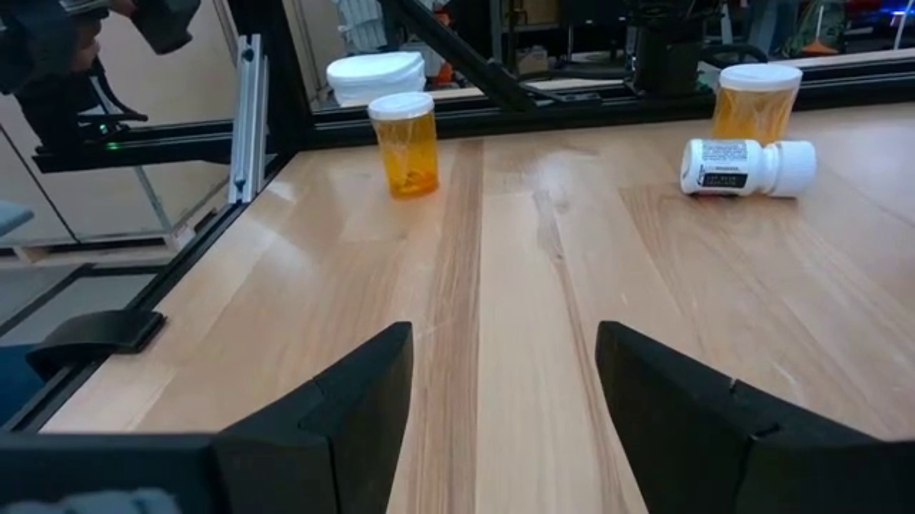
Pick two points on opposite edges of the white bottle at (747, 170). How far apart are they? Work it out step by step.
True size ≈ 3.3 cm
Endpoints: (747, 194), (749, 139)
Apparent size = √((749 − 747)² + (194 − 139)²) = 55 px
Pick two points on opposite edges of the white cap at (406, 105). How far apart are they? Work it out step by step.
True size ≈ 4.5 cm
Endpoints: (368, 109), (433, 103)
Apparent size = √((433 − 368)² + (109 − 103)²) = 65 px
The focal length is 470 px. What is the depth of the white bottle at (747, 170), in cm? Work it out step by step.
Depth = focal length × true size ÷ apparent size = 470 × 3.3 ÷ 55 = 28.2 cm
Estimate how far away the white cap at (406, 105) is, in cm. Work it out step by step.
Depth = focal length × true size ÷ apparent size = 470 × 4.5 ÷ 65 = 32.5 cm
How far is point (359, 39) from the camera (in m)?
2.222
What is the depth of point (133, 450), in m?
0.035
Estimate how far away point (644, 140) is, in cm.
39.4
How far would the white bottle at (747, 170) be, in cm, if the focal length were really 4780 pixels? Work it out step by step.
Depth = focal length × true size ÷ apparent size = 4780 × 3.3 ÷ 55 = 286.8 cm
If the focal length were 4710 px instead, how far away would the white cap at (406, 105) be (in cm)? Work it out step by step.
Depth = focal length × true size ÷ apparent size = 4710 × 4.5 ÷ 65 = 326.1 cm
